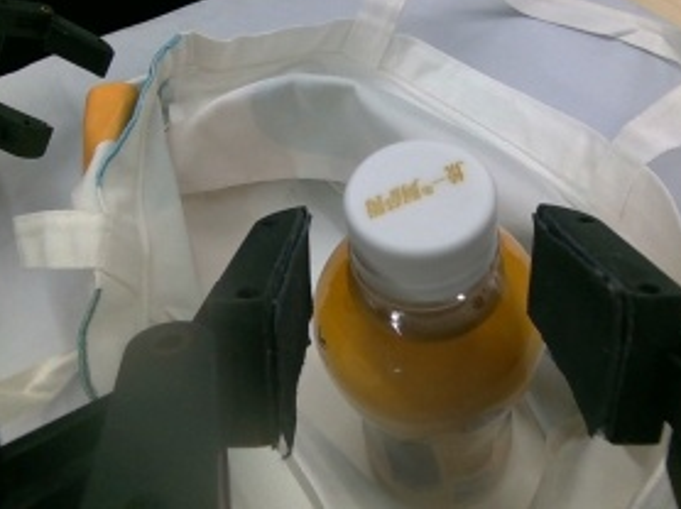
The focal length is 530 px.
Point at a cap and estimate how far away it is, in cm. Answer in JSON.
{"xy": [420, 187], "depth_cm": 8.2}
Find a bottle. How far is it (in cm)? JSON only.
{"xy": [429, 346], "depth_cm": 9.3}
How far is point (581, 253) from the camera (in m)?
0.083
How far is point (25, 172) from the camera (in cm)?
36.8
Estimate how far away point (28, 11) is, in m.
0.327
